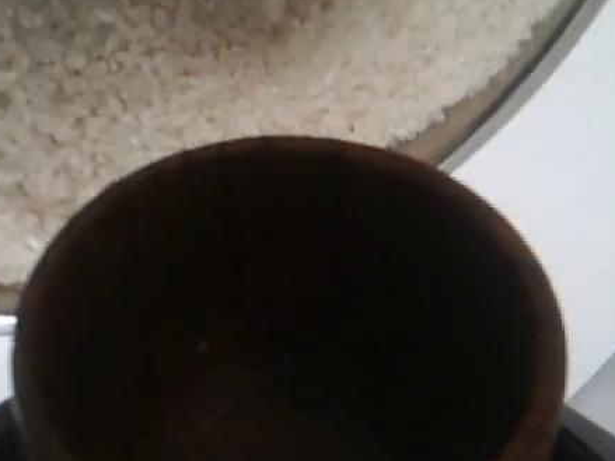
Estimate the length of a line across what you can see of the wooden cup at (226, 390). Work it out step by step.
Actual size: about 6.6 cm
Endpoints: (16, 390), (562, 390)
Apparent size = 562 - 16 = 546 px
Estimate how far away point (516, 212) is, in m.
0.282
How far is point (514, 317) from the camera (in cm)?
9.6
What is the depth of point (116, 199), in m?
0.104
